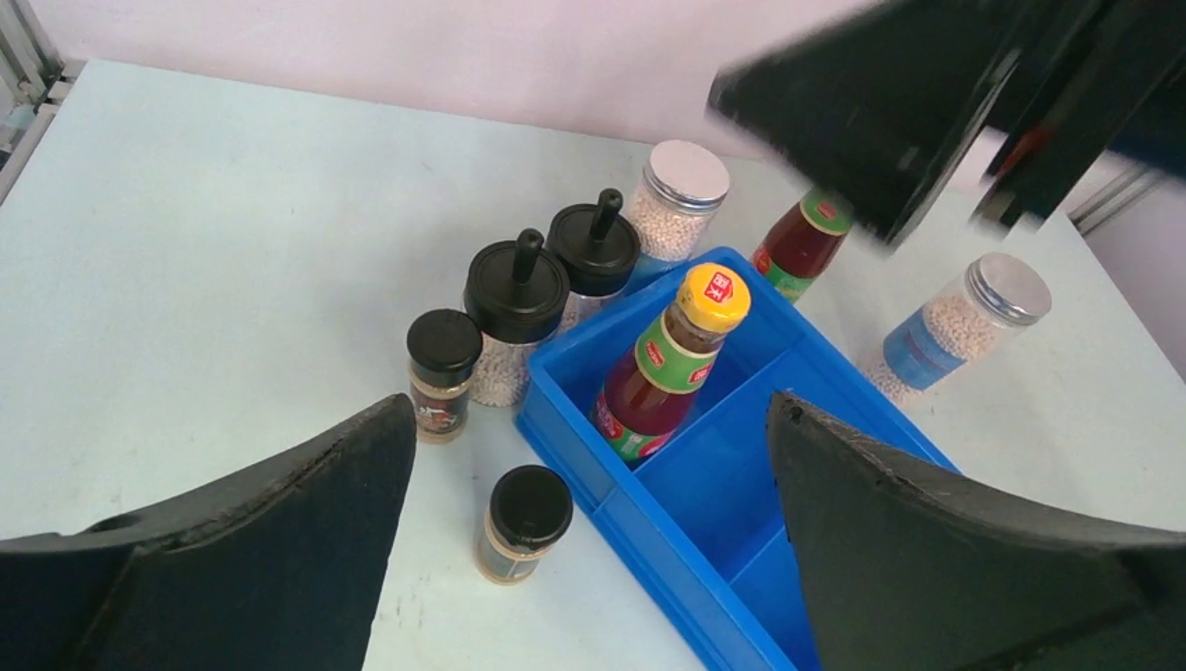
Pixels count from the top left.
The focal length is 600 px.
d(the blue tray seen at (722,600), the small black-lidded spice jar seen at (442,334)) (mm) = 205
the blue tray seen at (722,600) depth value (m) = 0.311
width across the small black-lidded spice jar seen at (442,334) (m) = 0.033
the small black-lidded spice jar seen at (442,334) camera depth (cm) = 33.1
